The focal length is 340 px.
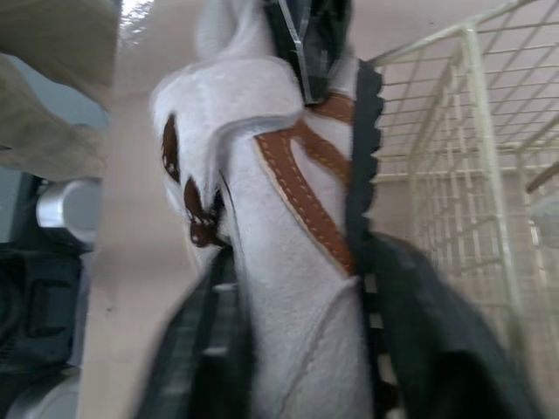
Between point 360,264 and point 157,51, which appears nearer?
point 360,264

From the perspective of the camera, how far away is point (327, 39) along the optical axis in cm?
9.7

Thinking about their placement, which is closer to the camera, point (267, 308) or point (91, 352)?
point (267, 308)

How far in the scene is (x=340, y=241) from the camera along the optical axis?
0.079m

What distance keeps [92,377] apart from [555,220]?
1.081 ft

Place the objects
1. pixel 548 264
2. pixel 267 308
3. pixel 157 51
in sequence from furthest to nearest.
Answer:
pixel 157 51
pixel 548 264
pixel 267 308

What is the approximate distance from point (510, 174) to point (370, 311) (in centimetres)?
20.1

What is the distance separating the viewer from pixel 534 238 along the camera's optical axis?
21.2 centimetres

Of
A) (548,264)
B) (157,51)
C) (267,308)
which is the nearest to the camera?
(267,308)

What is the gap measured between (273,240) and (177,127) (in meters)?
0.035

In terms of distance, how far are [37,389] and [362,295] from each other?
405mm

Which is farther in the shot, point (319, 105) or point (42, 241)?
point (42, 241)

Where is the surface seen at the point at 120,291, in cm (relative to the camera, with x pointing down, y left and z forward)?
(6.1, 11.8, 25.3)

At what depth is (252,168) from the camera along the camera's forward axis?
76 mm

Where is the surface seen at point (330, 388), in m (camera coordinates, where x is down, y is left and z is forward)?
(0.035, -0.010, 0.067)

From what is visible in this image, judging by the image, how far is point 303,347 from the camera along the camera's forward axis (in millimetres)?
68

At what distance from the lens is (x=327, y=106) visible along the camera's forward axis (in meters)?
0.098

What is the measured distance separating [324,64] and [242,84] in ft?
0.101

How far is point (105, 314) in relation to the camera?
251mm

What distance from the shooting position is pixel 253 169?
76 mm

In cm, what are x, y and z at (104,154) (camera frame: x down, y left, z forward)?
(-4.7, 14.4, 28.2)

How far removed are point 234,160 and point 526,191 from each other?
0.221m

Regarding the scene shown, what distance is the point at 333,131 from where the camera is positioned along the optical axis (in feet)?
0.310
